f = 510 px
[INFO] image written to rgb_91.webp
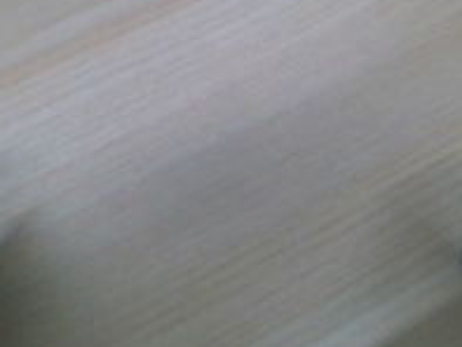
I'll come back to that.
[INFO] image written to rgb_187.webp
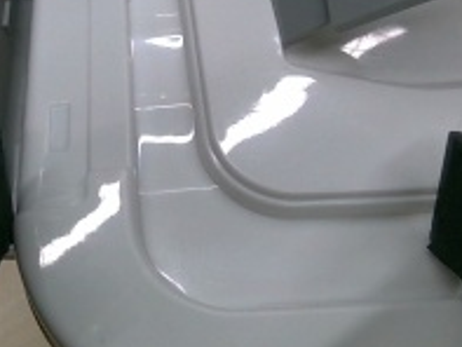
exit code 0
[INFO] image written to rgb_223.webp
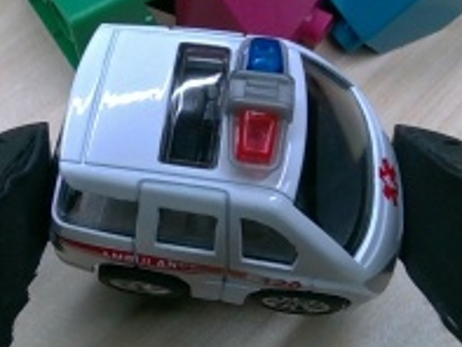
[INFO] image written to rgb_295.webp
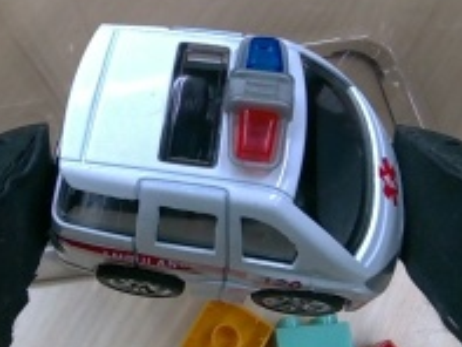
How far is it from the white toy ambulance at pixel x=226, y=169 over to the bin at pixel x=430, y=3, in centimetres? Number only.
30.1
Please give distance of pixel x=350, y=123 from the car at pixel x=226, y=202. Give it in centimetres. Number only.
2.9
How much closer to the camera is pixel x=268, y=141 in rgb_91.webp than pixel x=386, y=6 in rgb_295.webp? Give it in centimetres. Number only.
22.1
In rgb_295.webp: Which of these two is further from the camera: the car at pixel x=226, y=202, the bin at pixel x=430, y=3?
bin
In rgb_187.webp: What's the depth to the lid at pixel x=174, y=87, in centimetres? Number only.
11.5
